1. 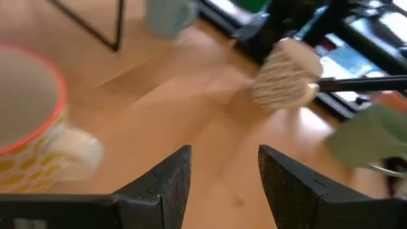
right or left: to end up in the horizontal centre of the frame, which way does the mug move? Left.
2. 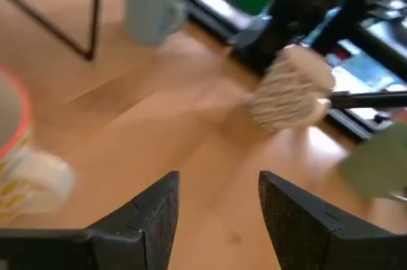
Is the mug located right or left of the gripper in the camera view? Right.
